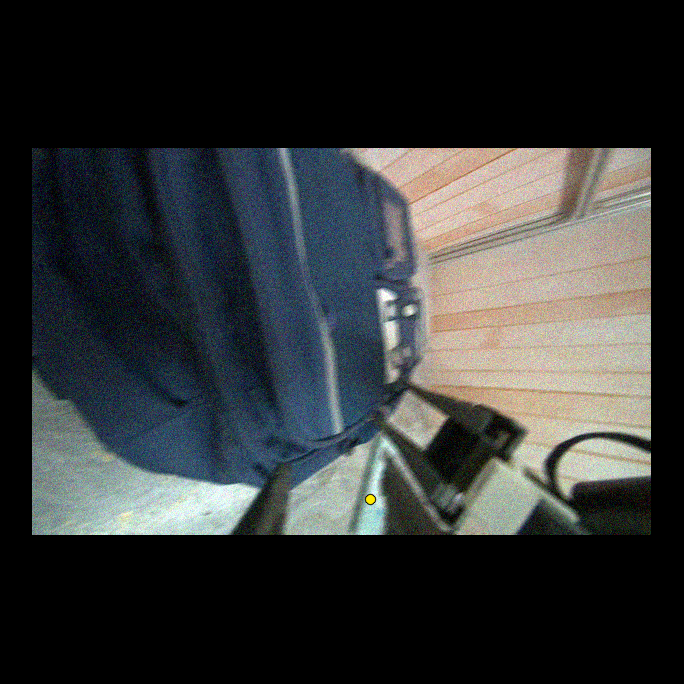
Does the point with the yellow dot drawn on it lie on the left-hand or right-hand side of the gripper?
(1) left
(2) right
(2) right
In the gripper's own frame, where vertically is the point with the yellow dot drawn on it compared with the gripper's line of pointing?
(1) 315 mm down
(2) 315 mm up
(1) 315 mm down
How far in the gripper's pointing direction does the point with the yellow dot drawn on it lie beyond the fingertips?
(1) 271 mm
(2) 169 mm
(2) 169 mm
